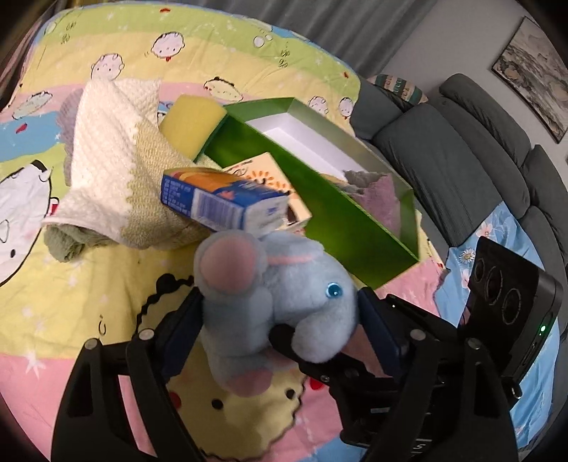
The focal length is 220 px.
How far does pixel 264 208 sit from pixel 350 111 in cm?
69.4

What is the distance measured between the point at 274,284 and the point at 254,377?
0.055 meters

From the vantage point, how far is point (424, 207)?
679mm

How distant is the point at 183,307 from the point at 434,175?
840mm

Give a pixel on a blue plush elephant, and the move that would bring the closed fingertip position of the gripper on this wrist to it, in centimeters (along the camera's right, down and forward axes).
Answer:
(280, 295), offset (-0.2, -0.3, -2.4)

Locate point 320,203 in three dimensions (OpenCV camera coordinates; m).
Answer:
(0.036, -0.029, 0.212)

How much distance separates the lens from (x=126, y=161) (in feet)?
0.345

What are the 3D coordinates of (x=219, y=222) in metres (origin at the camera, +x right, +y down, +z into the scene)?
(-0.033, -0.005, 0.108)

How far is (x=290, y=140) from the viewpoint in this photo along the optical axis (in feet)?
1.212

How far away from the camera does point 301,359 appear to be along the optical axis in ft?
0.310

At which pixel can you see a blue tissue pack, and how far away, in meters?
(220, 203), 0.104 meters

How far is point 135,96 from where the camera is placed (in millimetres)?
126

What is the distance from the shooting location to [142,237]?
10.7 cm

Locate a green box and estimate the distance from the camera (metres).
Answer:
(320, 199), 0.209 metres

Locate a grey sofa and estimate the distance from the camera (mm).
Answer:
(462,160), 601 mm

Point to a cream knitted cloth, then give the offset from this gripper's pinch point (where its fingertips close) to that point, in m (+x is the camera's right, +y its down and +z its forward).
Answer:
(114, 160), offset (-0.107, -0.080, -0.030)

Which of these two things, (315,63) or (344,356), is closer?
(344,356)

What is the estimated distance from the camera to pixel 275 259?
114mm

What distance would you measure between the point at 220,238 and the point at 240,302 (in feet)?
0.106

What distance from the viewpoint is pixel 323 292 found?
10.6 cm

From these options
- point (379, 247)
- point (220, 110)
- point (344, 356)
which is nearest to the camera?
point (344, 356)

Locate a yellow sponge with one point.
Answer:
[192, 121]

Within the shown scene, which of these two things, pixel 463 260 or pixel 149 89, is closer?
pixel 149 89
